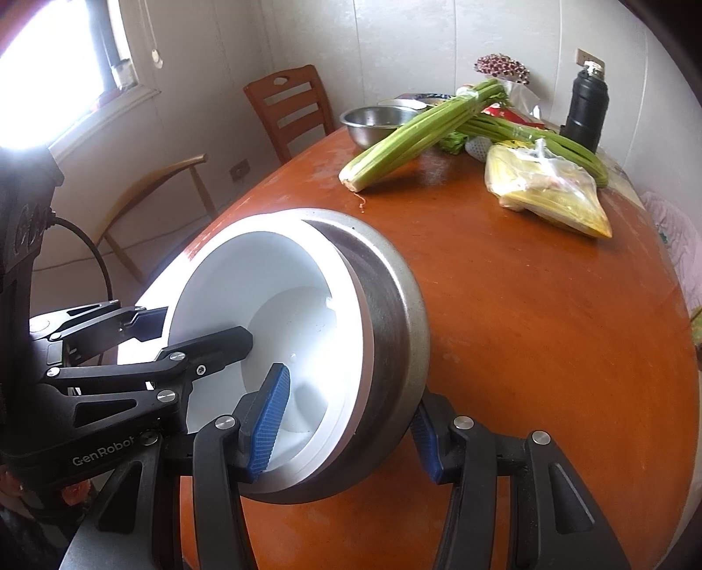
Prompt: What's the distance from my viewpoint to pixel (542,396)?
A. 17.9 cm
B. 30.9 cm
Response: A

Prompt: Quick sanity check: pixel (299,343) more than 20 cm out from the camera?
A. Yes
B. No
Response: B

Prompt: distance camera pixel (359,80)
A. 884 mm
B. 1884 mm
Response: A

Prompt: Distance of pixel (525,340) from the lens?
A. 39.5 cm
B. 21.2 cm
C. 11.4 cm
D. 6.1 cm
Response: B

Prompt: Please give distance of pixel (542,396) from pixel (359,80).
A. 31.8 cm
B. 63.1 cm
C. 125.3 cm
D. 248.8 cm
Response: C

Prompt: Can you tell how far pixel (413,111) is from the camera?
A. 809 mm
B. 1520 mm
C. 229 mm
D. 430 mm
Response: D

